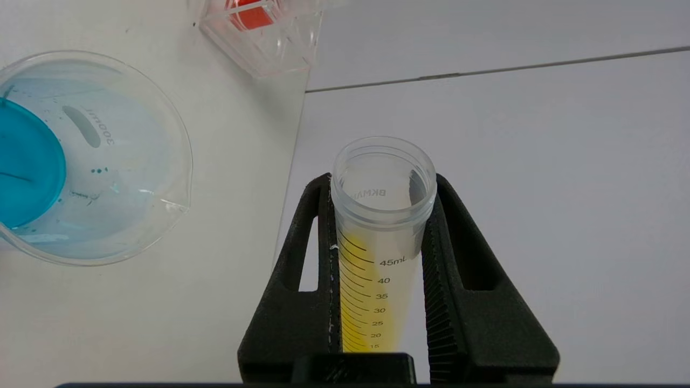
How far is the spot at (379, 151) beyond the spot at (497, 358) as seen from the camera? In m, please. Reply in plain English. By about 0.054 m.
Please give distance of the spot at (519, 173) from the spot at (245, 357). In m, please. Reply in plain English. roughly 0.328 m
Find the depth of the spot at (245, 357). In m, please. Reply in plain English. 0.069 m or so.
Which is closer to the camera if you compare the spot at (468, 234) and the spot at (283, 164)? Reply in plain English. The spot at (468, 234), it seems.
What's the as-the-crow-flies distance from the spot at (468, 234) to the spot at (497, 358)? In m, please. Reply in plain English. About 0.039 m apart.
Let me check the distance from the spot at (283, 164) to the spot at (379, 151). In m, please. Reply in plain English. 0.318 m or so.
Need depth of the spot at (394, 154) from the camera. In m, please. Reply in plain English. 0.121 m.
